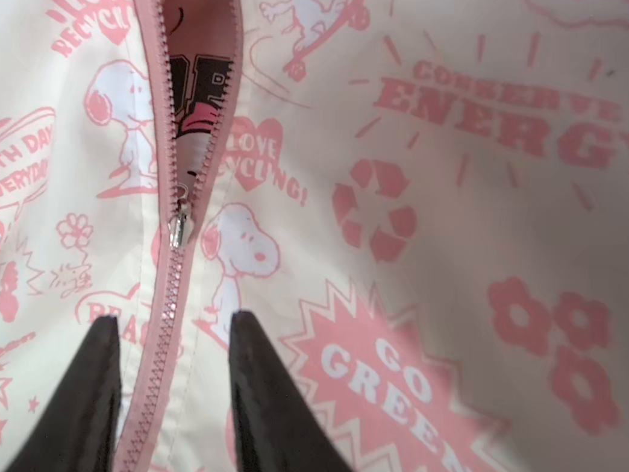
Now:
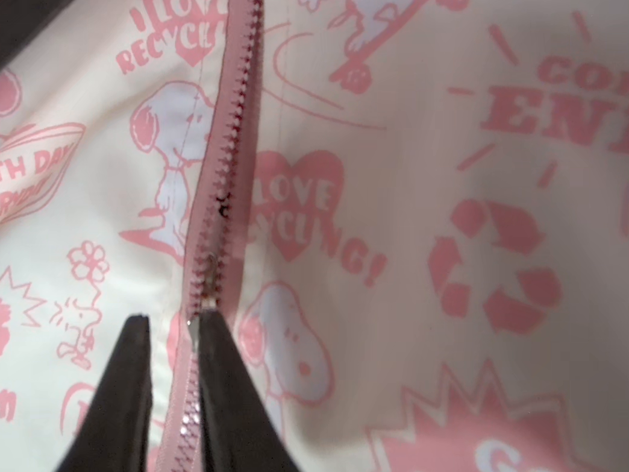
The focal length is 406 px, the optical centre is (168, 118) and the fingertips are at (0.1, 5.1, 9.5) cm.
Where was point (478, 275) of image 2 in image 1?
[366, 214]
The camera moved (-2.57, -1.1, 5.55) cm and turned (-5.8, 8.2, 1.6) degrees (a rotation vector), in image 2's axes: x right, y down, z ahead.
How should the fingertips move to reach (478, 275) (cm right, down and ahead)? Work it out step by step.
Same point in image 1: (366, 214)
Lens distortion: small
With the camera's turn undone = (366, 214) rotated by (5.8, -8.2, -1.6) degrees = (297, 163)
Parallax in x = 297 - 478 = -181 px
Pixels from centre = 297 - 168 = 129 px
Depth = (focal length · move right - pixels from centre · move ahead) / parallax = (406 · (-2.57) - 129 · 5.55) / (-181) = (-1043.42 - 715.95) / (-181) = -1759.37 / (-181) = 9.7 cm
Right of the camera ≈ 7.5 cm
Down from the camera ≈ 3.5 cm
From the fingertips = (right, down, depth) - fingertips = (7.5, 3.5, 9.7) - (0.1, 5.1, 9.5) = (7.4, -1.6, 0.2) cm
Between the fingers? no
